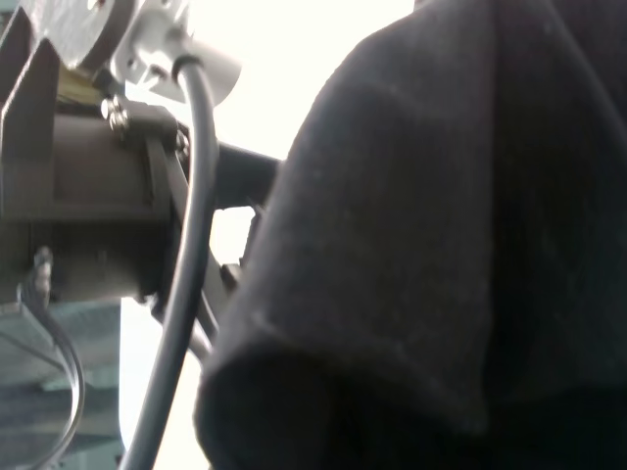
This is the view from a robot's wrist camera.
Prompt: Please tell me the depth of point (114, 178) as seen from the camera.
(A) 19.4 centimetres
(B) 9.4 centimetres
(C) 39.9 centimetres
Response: (A) 19.4 centimetres

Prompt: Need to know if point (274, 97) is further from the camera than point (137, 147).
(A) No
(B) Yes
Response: (B) Yes

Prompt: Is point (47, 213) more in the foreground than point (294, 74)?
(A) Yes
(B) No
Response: (A) Yes

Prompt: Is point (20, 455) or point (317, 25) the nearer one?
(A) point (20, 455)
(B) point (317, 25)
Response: (B) point (317, 25)

